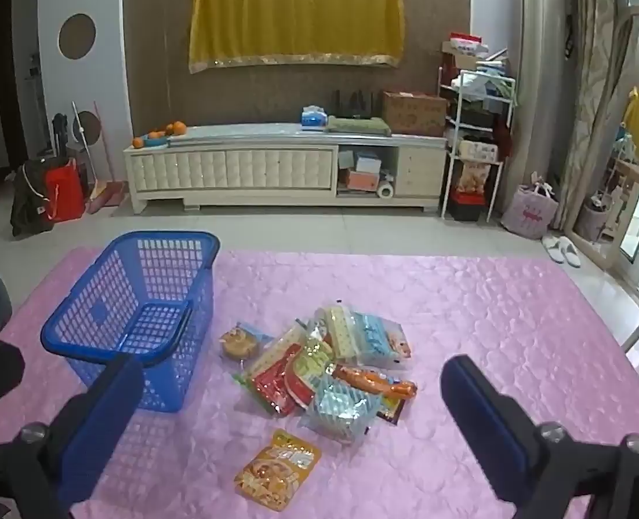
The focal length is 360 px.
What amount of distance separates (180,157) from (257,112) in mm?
533

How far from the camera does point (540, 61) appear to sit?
4.448 ft

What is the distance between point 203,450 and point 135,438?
85 mm

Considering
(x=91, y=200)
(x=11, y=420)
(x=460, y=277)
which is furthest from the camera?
(x=91, y=200)

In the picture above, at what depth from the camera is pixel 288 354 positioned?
43.6 centimetres

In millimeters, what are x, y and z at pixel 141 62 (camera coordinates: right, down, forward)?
(-1028, -1162, 1659)

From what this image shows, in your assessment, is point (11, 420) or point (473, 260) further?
point (473, 260)

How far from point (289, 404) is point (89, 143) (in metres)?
2.216

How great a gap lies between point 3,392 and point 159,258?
46.4 centimetres

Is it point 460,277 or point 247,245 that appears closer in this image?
point 460,277

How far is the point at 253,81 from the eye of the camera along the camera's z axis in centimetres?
178.2

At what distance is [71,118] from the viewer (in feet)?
5.643

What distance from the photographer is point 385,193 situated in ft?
5.988

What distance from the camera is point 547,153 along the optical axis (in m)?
1.622

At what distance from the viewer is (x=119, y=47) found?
5.100ft

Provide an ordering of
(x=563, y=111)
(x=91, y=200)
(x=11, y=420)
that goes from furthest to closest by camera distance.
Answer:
(x=91, y=200), (x=563, y=111), (x=11, y=420)

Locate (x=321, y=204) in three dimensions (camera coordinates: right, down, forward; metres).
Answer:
(0.012, -0.284, 1.832)

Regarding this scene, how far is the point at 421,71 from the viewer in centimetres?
176.6

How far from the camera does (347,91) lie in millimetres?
1834

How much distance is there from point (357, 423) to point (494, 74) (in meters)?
1.751

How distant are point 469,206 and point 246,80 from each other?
55.53 inches

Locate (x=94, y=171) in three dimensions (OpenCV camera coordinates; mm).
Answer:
(-1448, -573, 1910)
